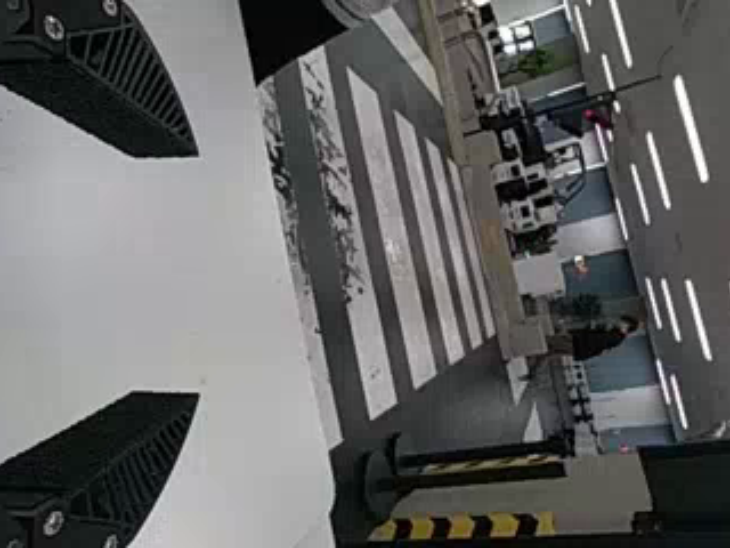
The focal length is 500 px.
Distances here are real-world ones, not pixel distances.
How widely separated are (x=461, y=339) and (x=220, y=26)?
419.7 centimetres

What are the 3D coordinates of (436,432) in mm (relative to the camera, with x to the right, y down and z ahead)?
(499, 1101, 3431)

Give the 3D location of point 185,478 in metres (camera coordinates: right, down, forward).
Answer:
(-0.167, 0.191, 0.463)

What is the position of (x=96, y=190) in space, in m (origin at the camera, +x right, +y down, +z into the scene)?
(-0.240, -0.075, 0.445)

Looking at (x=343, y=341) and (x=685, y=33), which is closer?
(x=343, y=341)

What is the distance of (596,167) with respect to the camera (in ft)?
44.971

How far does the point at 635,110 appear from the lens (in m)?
8.267

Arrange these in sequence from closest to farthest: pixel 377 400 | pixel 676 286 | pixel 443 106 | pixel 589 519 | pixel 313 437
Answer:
pixel 313 437 → pixel 589 519 → pixel 377 400 → pixel 443 106 → pixel 676 286

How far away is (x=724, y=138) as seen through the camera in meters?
4.686

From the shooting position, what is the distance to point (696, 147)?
17.888 ft

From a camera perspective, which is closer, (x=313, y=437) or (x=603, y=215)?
(x=313, y=437)

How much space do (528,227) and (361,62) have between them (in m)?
6.145

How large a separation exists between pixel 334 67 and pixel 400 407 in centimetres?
218.5

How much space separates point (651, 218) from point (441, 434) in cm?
762.1

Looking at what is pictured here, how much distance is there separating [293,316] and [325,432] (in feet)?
5.178

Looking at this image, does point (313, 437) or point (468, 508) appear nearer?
point (313, 437)

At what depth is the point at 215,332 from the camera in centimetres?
54.4

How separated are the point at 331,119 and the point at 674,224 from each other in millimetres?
6791

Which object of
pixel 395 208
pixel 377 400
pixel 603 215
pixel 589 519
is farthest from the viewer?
pixel 603 215

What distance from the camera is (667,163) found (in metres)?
7.071

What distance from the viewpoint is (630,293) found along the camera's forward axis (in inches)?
523.84

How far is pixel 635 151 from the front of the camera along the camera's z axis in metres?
8.968

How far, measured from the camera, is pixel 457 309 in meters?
4.759
